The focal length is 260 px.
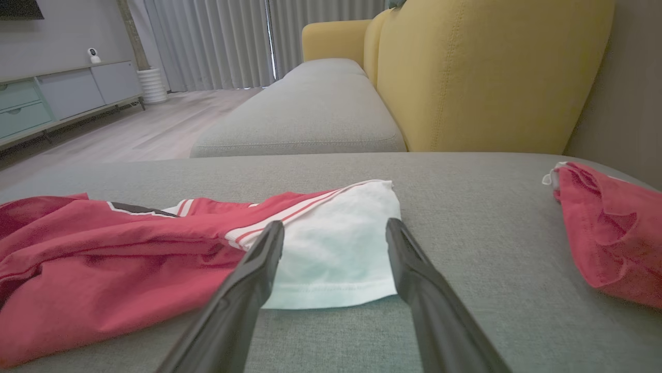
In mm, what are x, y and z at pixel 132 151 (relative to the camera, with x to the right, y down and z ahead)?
(-1285, -365, 1620)

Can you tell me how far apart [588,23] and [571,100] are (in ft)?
0.413

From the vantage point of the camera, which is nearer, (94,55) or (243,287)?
(243,287)

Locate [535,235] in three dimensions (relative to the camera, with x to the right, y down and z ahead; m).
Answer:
(0.183, 0.026, 0.225)

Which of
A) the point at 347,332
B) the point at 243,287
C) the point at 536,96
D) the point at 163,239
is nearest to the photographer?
the point at 243,287

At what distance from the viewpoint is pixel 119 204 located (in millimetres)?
230

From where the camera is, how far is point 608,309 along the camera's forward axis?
0.164m

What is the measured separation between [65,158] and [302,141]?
194.9 centimetres

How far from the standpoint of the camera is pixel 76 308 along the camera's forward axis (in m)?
0.157

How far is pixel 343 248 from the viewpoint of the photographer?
19.6 cm

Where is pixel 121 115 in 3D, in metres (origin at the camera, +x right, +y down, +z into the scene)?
(-2.171, -0.947, 2.570)

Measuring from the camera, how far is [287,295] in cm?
17.6

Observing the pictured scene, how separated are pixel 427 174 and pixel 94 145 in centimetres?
240.3

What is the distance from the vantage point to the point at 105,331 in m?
0.155

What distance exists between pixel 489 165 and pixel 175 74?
4320 mm

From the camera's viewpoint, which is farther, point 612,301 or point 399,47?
point 399,47

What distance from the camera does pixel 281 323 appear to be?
169mm

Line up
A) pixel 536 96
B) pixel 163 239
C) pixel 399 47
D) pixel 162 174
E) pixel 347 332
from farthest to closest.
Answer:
1. pixel 399 47
2. pixel 536 96
3. pixel 162 174
4. pixel 163 239
5. pixel 347 332

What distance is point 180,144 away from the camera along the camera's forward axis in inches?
65.82

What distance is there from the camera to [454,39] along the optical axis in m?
0.439

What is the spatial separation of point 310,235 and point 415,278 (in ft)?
0.414

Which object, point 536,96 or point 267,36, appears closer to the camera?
point 536,96
